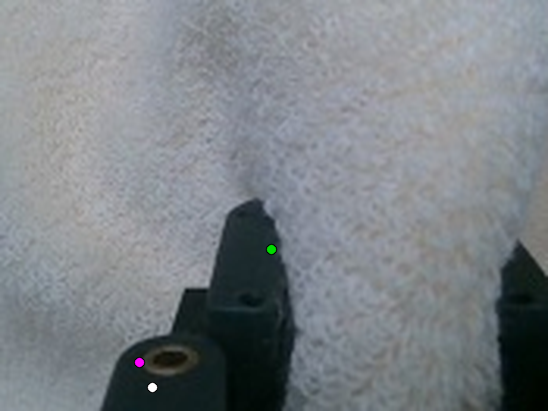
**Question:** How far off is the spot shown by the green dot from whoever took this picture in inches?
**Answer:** Approximately 4 inches.

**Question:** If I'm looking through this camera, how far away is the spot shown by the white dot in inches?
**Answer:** It's 3 inches away.

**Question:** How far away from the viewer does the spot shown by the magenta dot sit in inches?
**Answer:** 3 inches from the camera.

